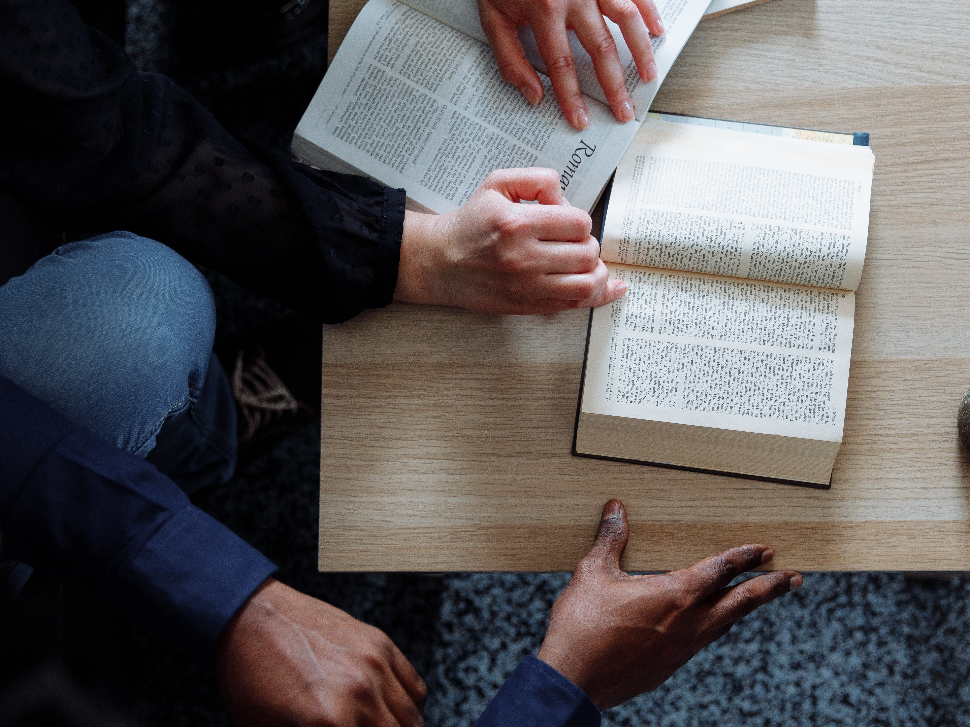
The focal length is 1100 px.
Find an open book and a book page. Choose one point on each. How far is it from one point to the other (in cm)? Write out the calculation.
Open book: at (727, 299), depth ~ 73.9 cm
Book page: at (446, 114), depth ~ 75.9 cm
Offset across the image ~ 23.1 cm
Depth offset = 75.9 - 73.9 = 2.0 cm
Total distance = sqrt(offset across the image**2 + depth offset**2) = sqrt(23.1**2 + 2.0**2) = 23.2 cm
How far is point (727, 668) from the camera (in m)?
1.074
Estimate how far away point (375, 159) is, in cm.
76.1
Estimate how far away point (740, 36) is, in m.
0.776
